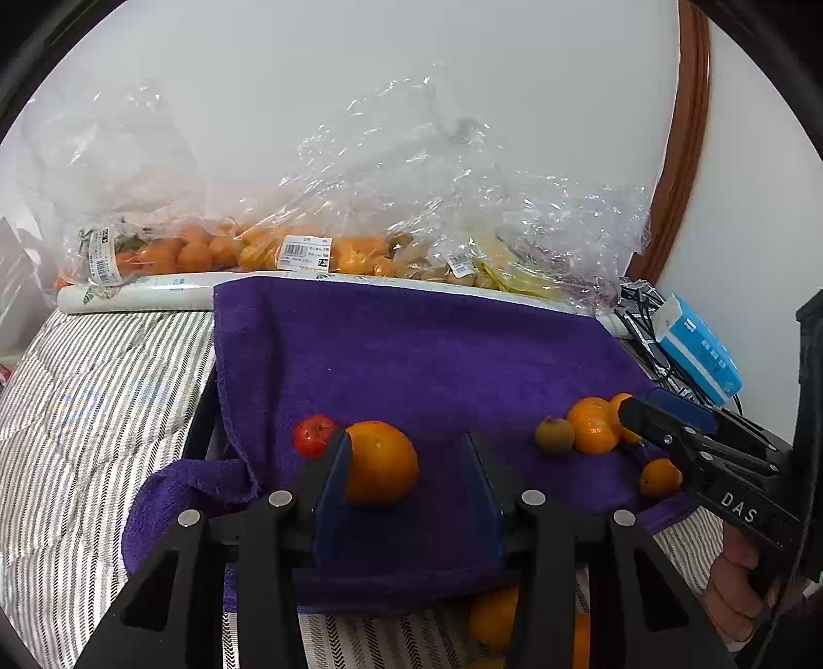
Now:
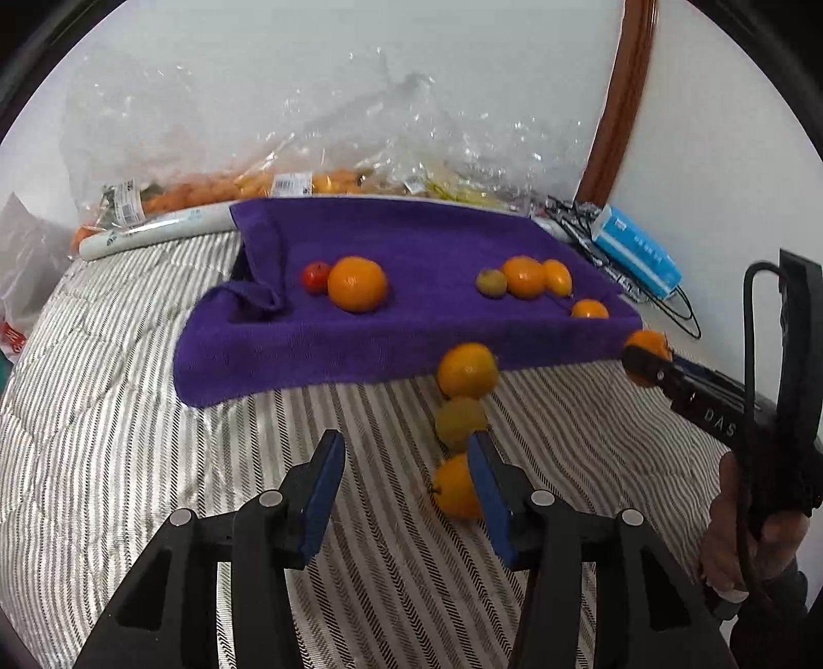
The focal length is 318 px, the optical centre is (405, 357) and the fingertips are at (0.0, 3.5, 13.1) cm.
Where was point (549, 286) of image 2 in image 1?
[622, 437]
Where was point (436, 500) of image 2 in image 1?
out of view
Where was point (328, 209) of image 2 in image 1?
[345, 301]
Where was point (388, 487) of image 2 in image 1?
out of view
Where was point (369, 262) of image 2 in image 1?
[391, 429]
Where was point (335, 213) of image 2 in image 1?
[354, 308]
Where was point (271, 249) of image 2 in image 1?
[258, 372]
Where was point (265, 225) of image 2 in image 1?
[252, 331]
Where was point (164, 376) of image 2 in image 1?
[118, 542]
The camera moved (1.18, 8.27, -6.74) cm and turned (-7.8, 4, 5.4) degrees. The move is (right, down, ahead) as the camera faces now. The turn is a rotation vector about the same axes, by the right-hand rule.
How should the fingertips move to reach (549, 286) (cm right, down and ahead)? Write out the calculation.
In image 1: (622, 437)
Lens distortion: too large to triangulate
Depth ~ 28.0 cm
Right of the camera ~ 13.9 cm
Down from the camera ~ -6.9 cm
From the fingertips = (right, down, depth) - fingertips = (13.9, -6.9, 28.0) - (0.0, 3.5, 13.1) = (13.9, -10.4, 14.9) cm
Is that point where the fingertips would close? no
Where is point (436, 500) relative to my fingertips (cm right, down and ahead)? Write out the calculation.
In image 1: out of view, so can't triangulate
Depth ~ 13.0 cm
Right of the camera ~ 1.4 cm
Down from the camera ~ 6.3 cm
From the fingertips = (right, down, depth) - fingertips = (1.4, 6.3, 13.0) - (0.0, 3.5, 13.1) = (1.4, 2.8, -0.1) cm
Is that point where the fingertips would close? no
